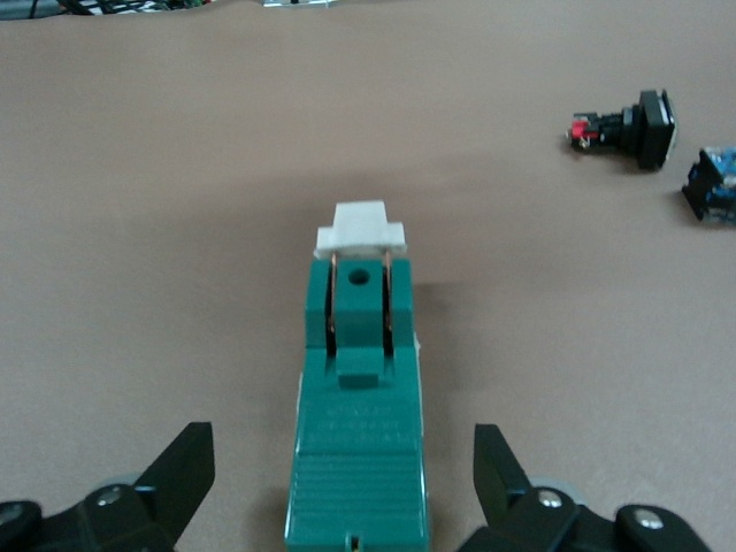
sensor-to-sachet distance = No sachet visible
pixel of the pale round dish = Can't see any pale round dish
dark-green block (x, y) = x=358, y=437
